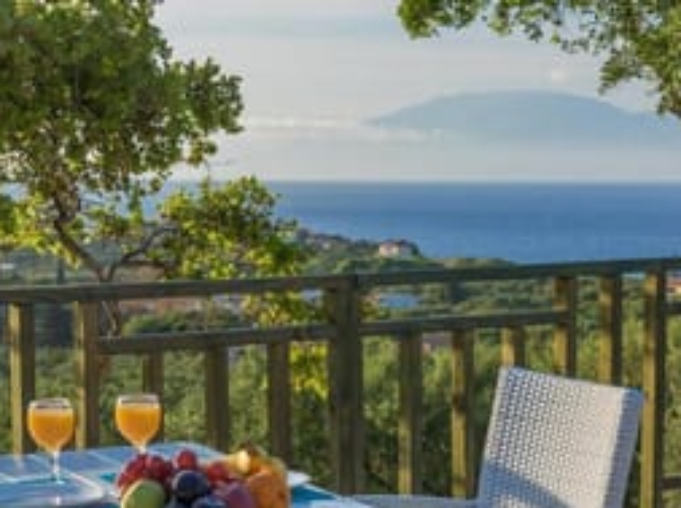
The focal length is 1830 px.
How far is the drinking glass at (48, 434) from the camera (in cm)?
335.0
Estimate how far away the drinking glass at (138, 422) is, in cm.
342.2
